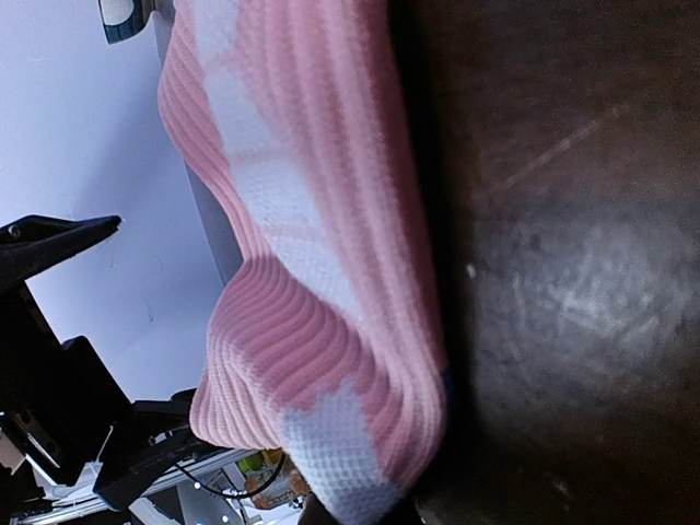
* **distance camera to point (330, 430) (mm):** 62
* **point (165, 311) observed depth (mm):** 577
* **point (131, 48) → point (165, 311) length (mm):** 437
* **point (156, 280) depth (mm):** 557
* **point (139, 253) depth value (mm):** 532
